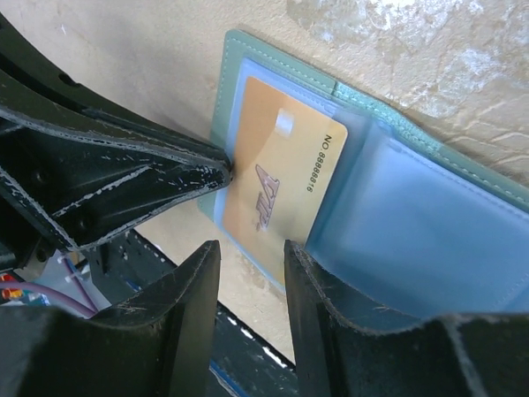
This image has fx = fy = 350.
Q1. camera frame (x forward, y right, z up): where is the orange-gold card relative to the fingertip point, in millimetres?
A1. -9, 15, 42

